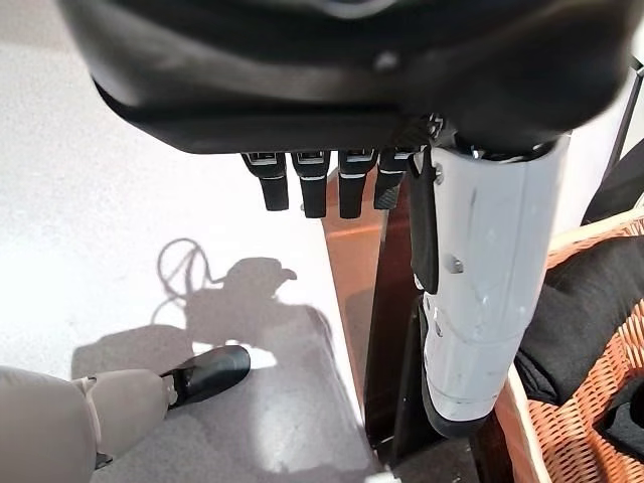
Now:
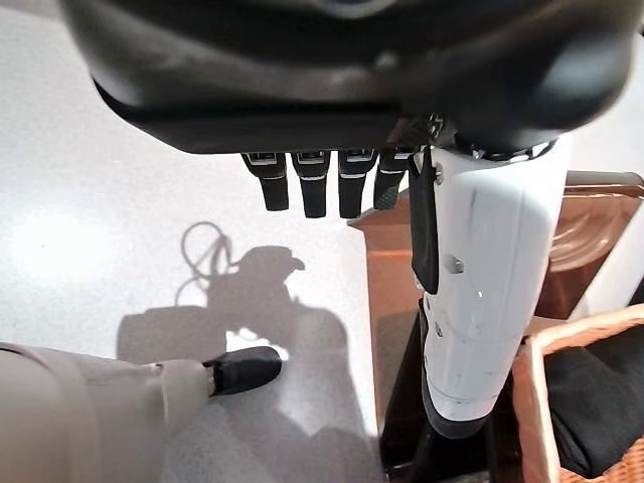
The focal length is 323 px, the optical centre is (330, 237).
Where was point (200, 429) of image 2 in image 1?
[172, 443]
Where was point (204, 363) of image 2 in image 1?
[164, 373]
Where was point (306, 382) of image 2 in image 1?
[280, 375]
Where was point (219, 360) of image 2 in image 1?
[181, 367]
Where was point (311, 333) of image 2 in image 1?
[278, 324]
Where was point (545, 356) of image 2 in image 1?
hidden
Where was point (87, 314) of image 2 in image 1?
[24, 343]
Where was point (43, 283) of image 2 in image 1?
out of view
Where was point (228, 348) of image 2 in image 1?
[191, 354]
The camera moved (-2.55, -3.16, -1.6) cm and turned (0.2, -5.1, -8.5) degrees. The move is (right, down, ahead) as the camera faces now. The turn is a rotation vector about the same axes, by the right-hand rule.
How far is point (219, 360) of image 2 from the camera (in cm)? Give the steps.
Same point in image 1: (181, 367)
Lens distortion: small
Corrected for the turn = (181, 367) rotated by (-0.2, 5.1, 8.5) degrees = (198, 343)
Parallax in x = 198 − 219 = -21 px
Pixels from centre = 198 − 330 = -132 px
Depth = (focal length × move right − pixels from centre × move ahead) ÷ parallax = (323 × (-2.55) − (-132) × (-1.6)) ÷ (-21) = (-823.65 − 211.2) ÷ (-21) = -1034.85 ÷ (-21) = 49.3 cm
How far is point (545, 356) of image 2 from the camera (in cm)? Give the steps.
Same point in image 1: hidden, so can't triangulate
Depth by eye ≈ 27.5 cm
